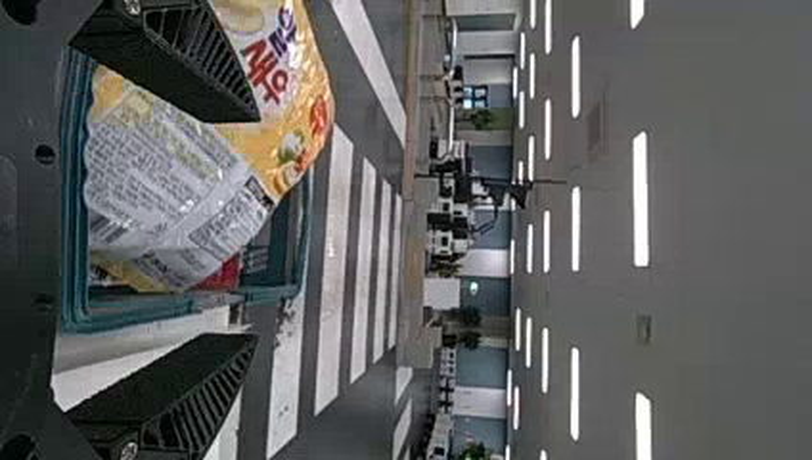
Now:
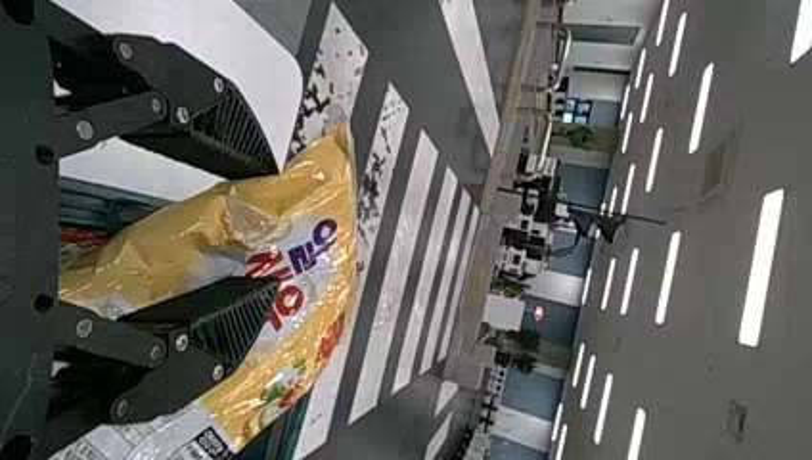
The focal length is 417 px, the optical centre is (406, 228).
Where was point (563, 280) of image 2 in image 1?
[491, 256]
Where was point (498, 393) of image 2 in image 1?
[452, 375]
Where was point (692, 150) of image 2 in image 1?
[575, 114]
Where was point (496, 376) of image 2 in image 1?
[447, 359]
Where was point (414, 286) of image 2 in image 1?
[353, 278]
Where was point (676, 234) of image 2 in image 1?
[576, 189]
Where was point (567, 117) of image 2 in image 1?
[467, 103]
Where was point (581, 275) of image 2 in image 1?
[506, 247]
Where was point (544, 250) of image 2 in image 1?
[468, 229]
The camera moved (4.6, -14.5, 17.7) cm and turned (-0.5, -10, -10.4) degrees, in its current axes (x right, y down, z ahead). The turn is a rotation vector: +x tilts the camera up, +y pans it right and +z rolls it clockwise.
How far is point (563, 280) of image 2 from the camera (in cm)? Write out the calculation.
Same point in image 1: (491, 256)
Lens distortion: small
Corrected for the turn = (491, 256) rotated by (0.5, 10, 10.4) degrees = (563, 276)
Parallax in y = 276 − 280 = -4 px, too small to triangulate
Depth by eye ≈ 1349.7 cm
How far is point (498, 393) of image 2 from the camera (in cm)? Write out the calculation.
Same point in image 1: (452, 375)
Lens distortion: small
Corrected for the turn = (452, 375) rotated by (0.5, 10, 10.4) degrees = (499, 388)
Parallax in y = 388 − 393 = -5 px, too small to triangulate
Depth by eye ≈ 1323.5 cm
